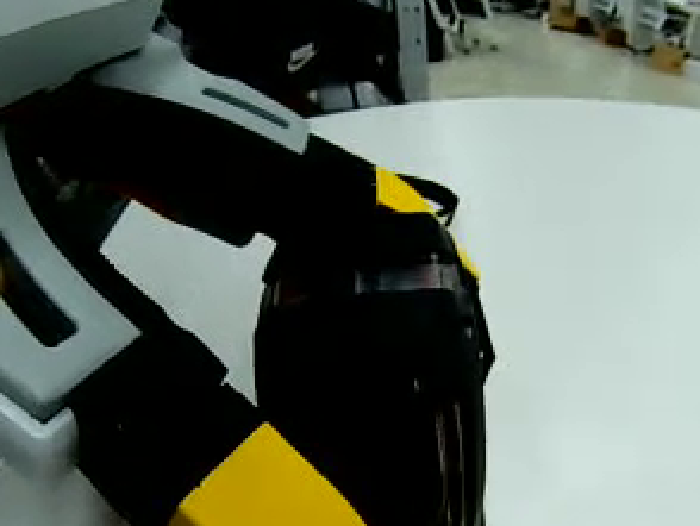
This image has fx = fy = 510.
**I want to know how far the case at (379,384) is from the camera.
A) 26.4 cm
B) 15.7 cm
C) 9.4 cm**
C) 9.4 cm

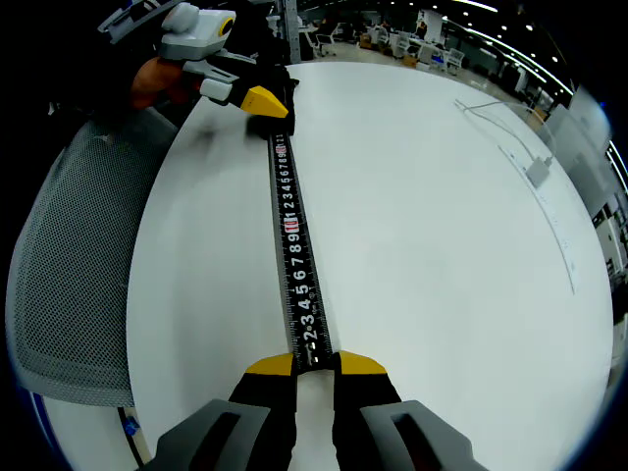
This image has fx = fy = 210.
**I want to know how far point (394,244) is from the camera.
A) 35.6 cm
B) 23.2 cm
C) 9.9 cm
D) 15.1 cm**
D) 15.1 cm

